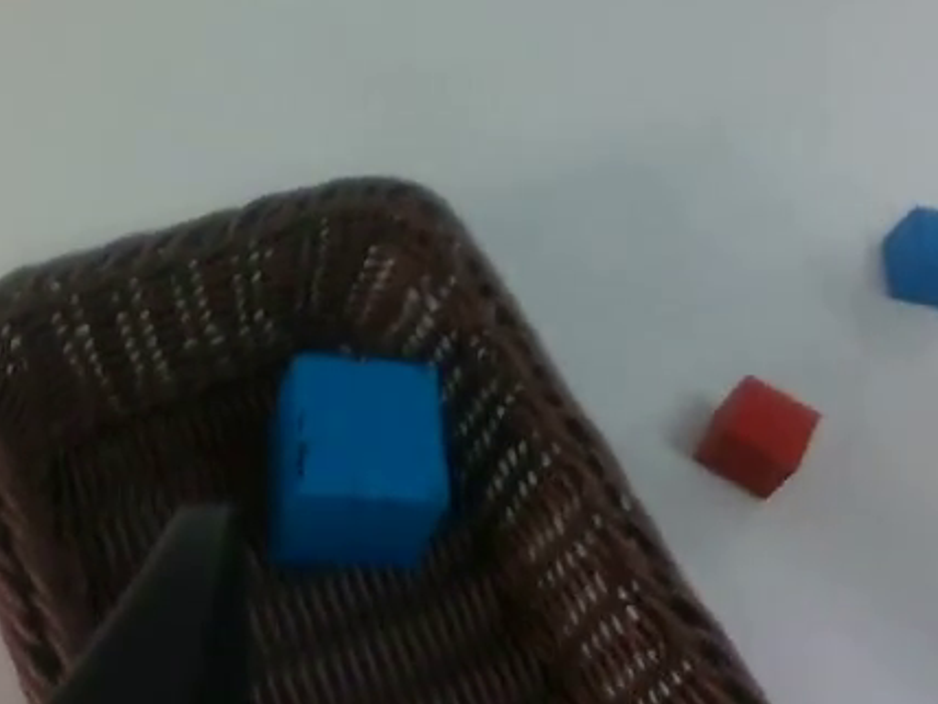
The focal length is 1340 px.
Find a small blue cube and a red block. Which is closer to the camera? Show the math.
Small blue cube: pixel (360, 485), depth ≈ 41.4 cm
Red block: pixel (755, 441), depth ≈ 48.6 cm
Comparison: 41.4 < 48.6
Closer to the camera: small blue cube
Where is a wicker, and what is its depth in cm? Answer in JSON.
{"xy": [104, 384], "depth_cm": 47.0}
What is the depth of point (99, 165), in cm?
55.7
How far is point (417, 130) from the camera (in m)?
0.592
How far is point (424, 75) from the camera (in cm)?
61.2
